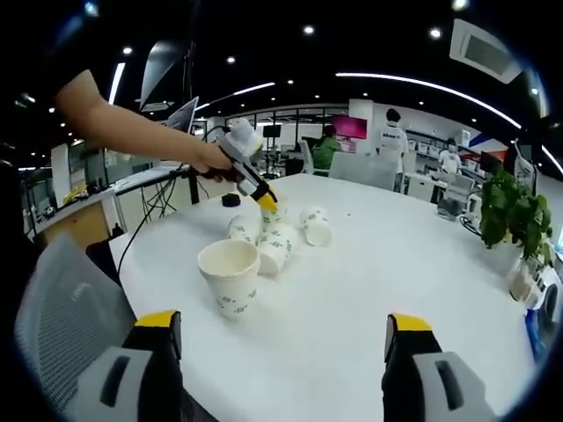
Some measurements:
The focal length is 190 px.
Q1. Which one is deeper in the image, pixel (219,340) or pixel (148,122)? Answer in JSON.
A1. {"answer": "pixel (148,122)"}

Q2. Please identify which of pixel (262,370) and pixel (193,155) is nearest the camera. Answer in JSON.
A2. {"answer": "pixel (262,370)"}

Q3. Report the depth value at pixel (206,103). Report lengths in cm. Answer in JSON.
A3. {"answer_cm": 424.9}

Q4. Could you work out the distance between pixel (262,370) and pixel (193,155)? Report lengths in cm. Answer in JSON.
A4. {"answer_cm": 36.6}

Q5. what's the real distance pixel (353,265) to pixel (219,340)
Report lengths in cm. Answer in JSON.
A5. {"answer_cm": 27.1}

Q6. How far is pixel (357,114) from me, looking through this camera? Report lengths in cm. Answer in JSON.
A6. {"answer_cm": 406.1}

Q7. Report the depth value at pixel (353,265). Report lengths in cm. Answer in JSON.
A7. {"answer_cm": 34.0}

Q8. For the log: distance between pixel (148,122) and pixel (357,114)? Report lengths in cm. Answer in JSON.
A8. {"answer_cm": 527.2}

